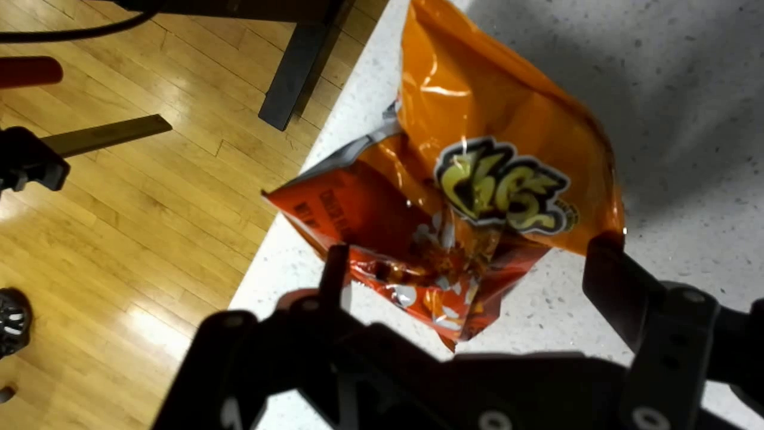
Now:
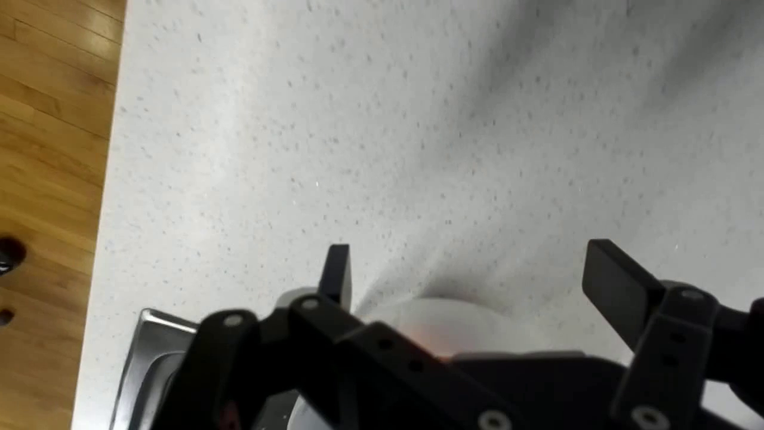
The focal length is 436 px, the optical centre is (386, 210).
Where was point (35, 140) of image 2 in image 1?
[91, 242]
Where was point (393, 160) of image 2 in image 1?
out of view
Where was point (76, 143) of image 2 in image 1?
[125, 251]
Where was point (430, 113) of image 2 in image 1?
out of view
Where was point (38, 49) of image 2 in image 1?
[112, 171]
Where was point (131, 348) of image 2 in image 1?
out of view
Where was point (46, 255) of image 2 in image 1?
[74, 342]
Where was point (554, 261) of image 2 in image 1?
out of view
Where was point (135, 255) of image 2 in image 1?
out of view
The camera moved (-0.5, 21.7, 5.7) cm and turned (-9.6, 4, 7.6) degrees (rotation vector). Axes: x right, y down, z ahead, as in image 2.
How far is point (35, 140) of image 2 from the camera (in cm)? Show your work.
In image 1: (91, 242)
Lens distortion: small
Corrected for the turn = (91, 242) rotated by (9.6, -4, -7.6) degrees = (49, 211)
Shift in y = 211 - 140 = 71 px
Pixels from centre = 211 - 210 = 1 px
Depth = (focal length * move down - pixels from centre * move ahead) / shift = (436 * 21.7 - 1 * 5.7) / 71 = (9461.2 - 5.7) / 71 = 9455.5 / 71 = 133.2 cm
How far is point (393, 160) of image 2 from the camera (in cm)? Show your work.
In image 1: out of view, so can't triangulate
Depth: about 27.4 cm
